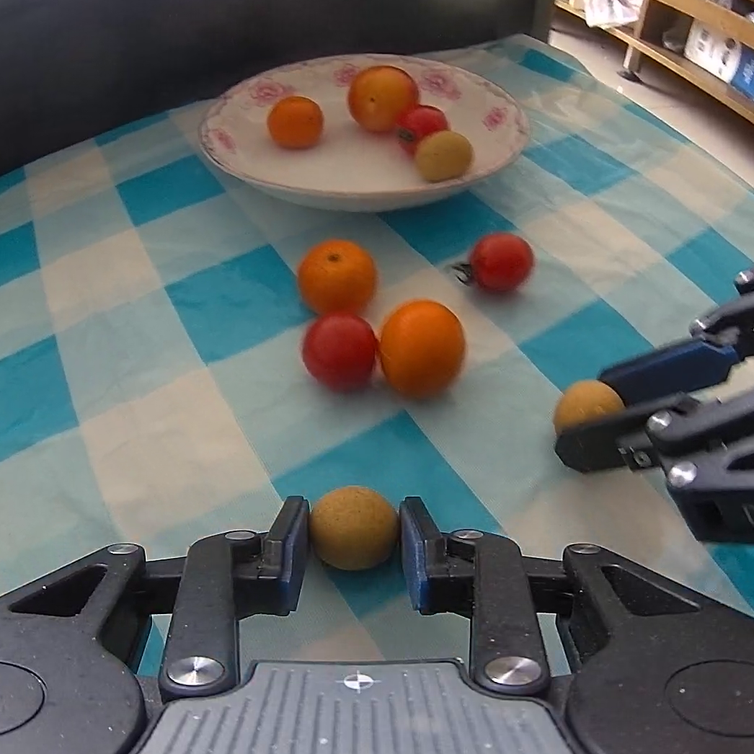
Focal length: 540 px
Operator: Find the depth of the red cherry tomato at (x=341, y=344).
Robot: 18.0cm
Operator: How wide is the red cherry tomato at (x=341, y=344) where the fingers would close on it?
Robot: 2.5cm
Operator: Tell me how wide the red fruit at (x=501, y=263) is.
Robot: 2.4cm
Operator: Compare the orange at (x=421, y=338) with the red fruit at (x=501, y=263): which one is closer to the camera?
Robot: the orange
